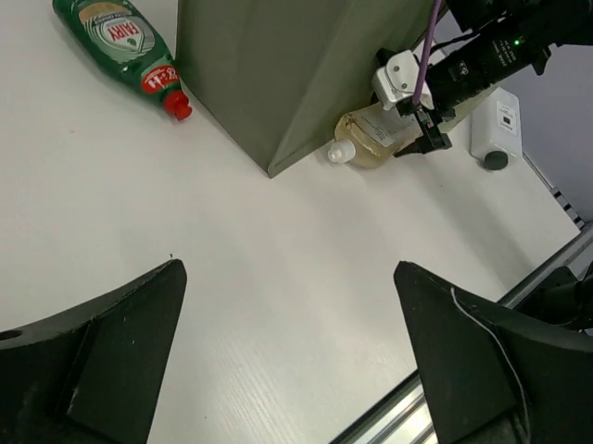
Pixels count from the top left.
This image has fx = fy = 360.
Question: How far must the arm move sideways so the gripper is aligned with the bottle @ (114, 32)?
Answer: left: 0.217 m

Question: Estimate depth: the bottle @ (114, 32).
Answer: 0.421 m

